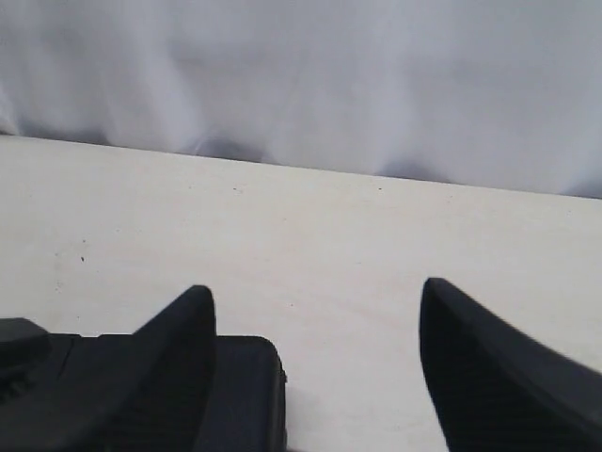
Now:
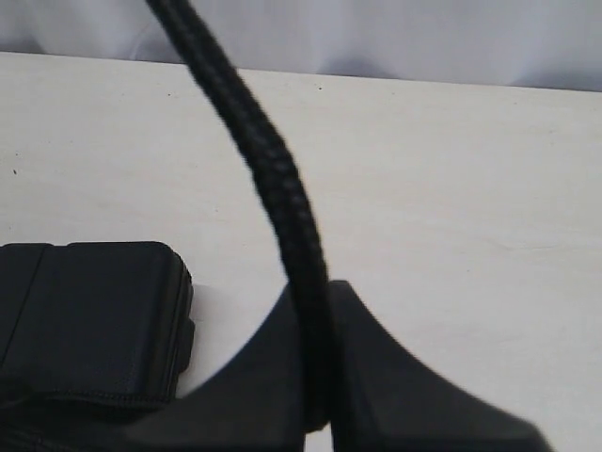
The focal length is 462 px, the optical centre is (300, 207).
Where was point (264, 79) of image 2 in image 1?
[326, 178]
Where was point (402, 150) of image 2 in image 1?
[470, 251]
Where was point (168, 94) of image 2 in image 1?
[233, 188]
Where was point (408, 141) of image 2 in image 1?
[474, 243]
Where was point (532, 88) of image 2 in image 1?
[583, 197]
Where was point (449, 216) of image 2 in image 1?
[529, 320]
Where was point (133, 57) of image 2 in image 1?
[194, 153]
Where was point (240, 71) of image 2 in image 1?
[302, 169]
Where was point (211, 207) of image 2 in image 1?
[286, 302]
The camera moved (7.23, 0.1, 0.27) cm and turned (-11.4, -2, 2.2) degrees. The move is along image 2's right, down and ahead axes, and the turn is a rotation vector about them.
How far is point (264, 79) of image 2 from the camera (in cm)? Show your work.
Same point in image 1: (326, 178)
Lens distortion: small
Without the rotation = (326, 178) rotated by (11.4, 2, -2.2) degrees = (340, 82)
Disparity in x = 340 - 264 = 76 px
Pixels from centre = 340 - 300 = 40 px
Depth = (focal length × move right - pixels from centre × move ahead) / disparity = (462 × 7.23 - 40 × 0.27) / 76 = (3340.26 - 10.8) / 76 = 3329.46 / 76 = 43.8 cm
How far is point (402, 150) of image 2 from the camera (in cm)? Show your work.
Same point in image 1: (470, 251)
Lens distortion: small
Without the rotation = (470, 251) rotated by (11.4, 2, -2.2) degrees = (489, 152)
Disparity in x = 489 - 402 = 87 px
Pixels from centre = 489 - 300 = 189 px
Depth = (focal length × move right - pixels from centre × move ahead) / disparity = (462 × 7.23 - 189 × 0.27) / 87 = (3340.26 - 51.03) / 87 = 3289.23 / 87 = 37.8 cm
